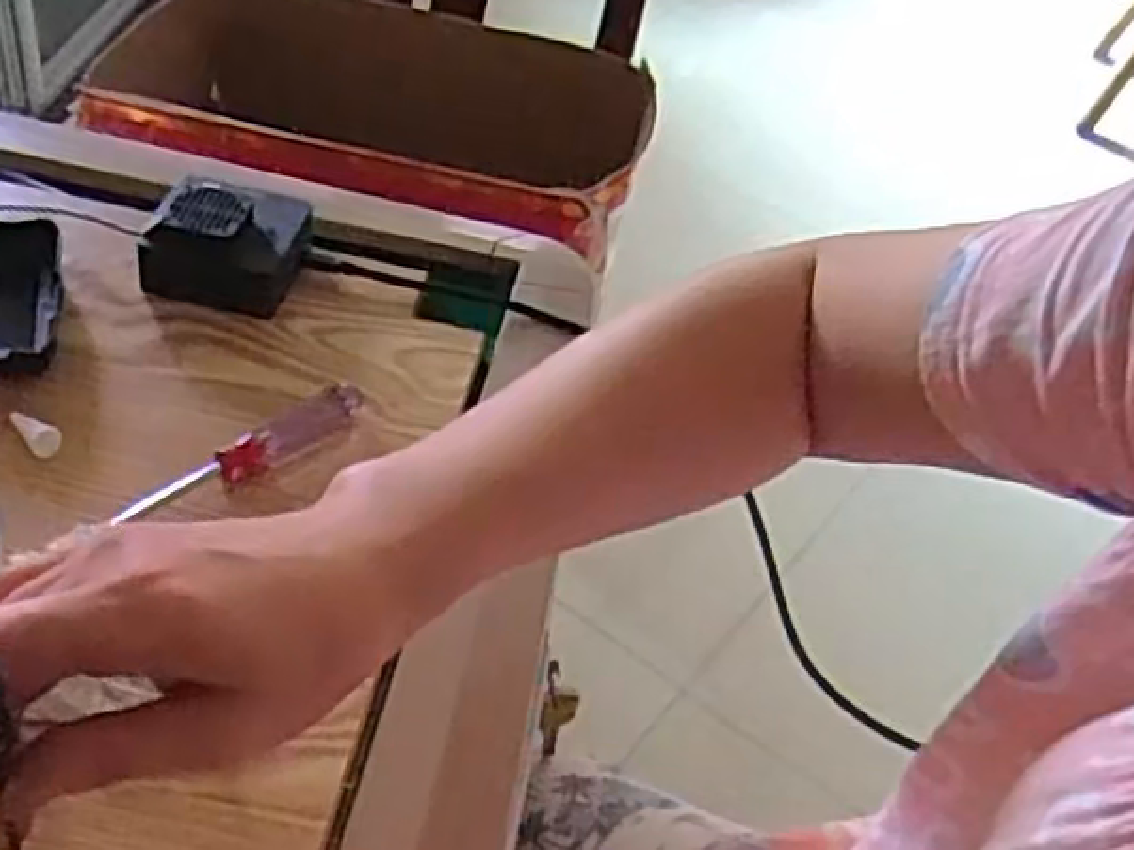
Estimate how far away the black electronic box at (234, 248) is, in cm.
64.7
